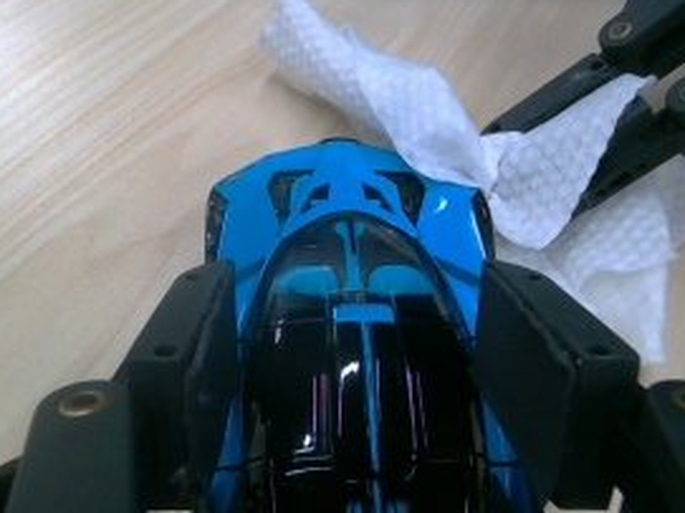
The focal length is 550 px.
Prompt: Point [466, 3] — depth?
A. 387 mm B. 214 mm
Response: B

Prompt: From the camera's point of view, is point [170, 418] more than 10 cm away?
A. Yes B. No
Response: B

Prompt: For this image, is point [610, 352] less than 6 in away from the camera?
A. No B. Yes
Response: B

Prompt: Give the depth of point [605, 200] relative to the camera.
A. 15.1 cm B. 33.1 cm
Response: A

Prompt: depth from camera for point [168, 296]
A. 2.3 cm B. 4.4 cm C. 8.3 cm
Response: C

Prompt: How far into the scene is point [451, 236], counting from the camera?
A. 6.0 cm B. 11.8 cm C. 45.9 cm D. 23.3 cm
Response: B

